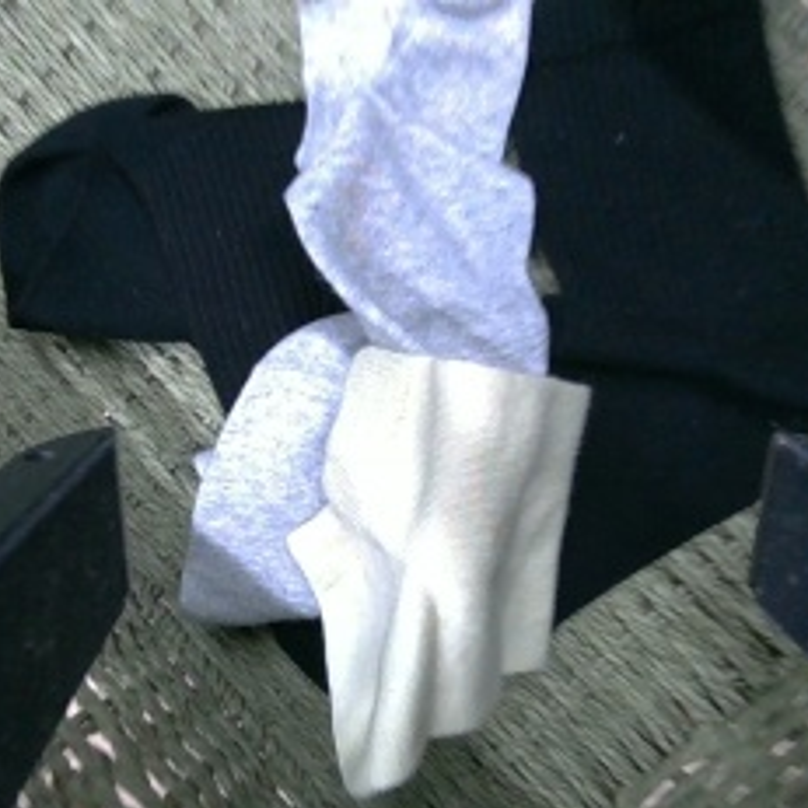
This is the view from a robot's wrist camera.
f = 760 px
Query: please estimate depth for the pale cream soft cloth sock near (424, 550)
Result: 15.8 cm
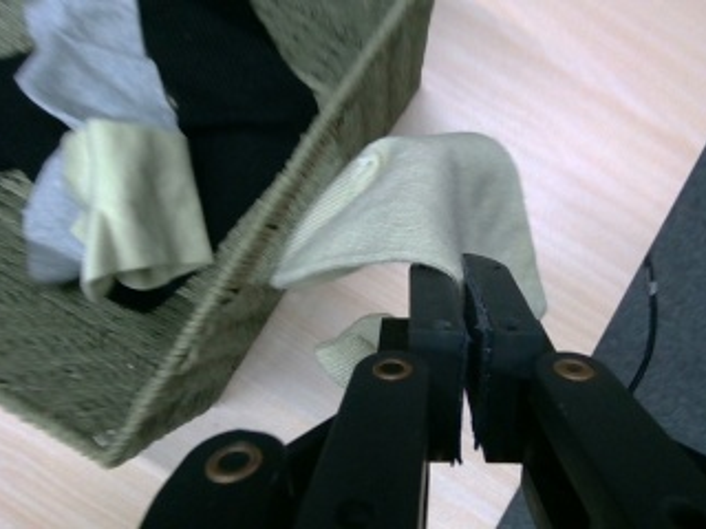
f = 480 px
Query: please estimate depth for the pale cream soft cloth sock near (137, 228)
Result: 25.1 cm
